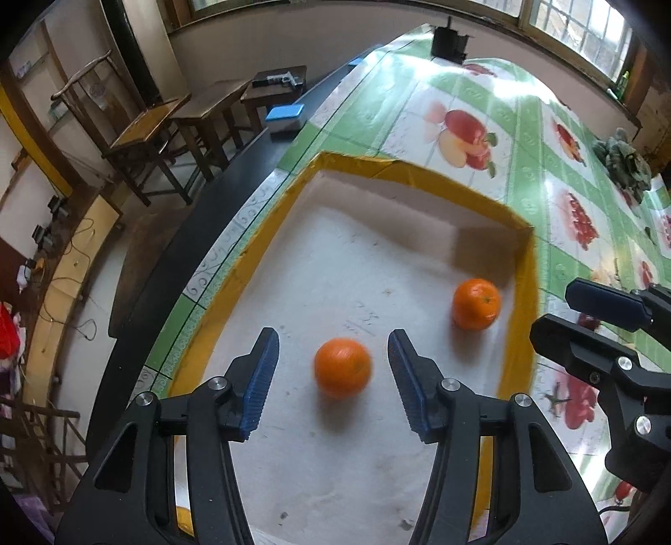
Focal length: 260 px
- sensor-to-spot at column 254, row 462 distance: 0.133m
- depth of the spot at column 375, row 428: 0.144m
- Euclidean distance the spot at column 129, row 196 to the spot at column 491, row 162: 1.883m
